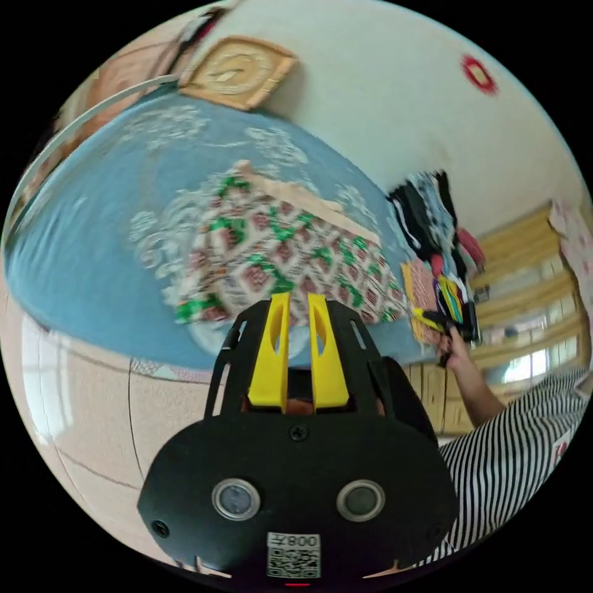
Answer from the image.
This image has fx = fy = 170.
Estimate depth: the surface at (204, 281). 23.2 centimeters
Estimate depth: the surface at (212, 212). 27.0 centimeters
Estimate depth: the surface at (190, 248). 23.5 centimeters
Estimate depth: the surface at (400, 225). 78.7 centimeters
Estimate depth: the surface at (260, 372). 7.0 centimeters
